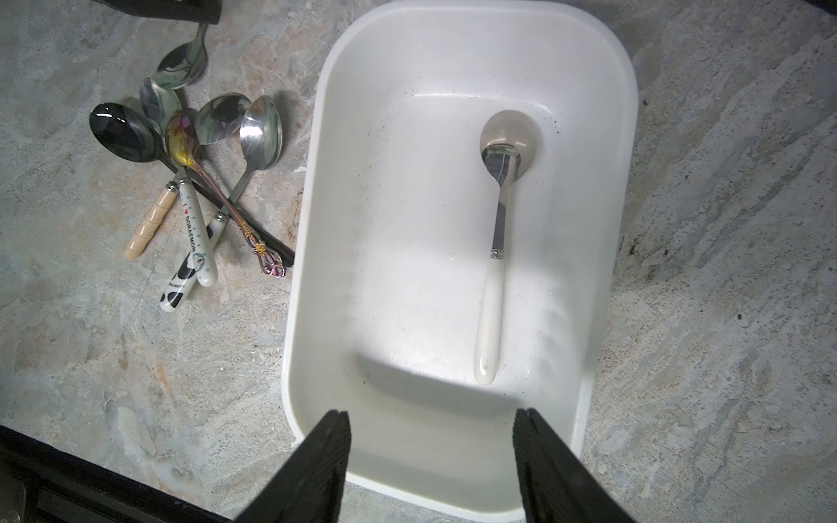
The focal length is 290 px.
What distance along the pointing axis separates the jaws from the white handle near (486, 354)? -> 91 mm or so.
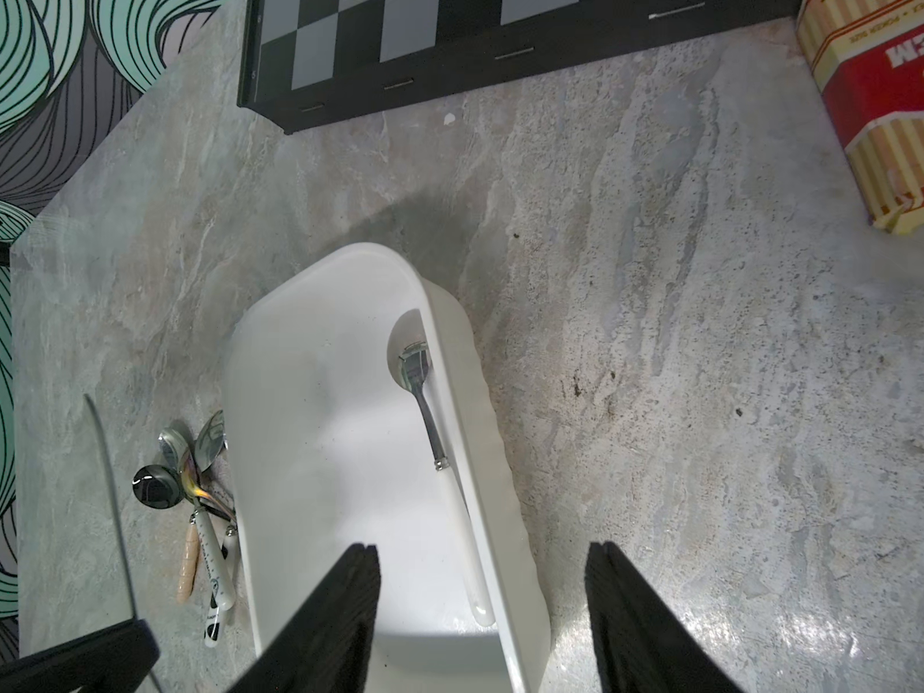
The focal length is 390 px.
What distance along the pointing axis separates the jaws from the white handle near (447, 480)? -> 110 mm or so.
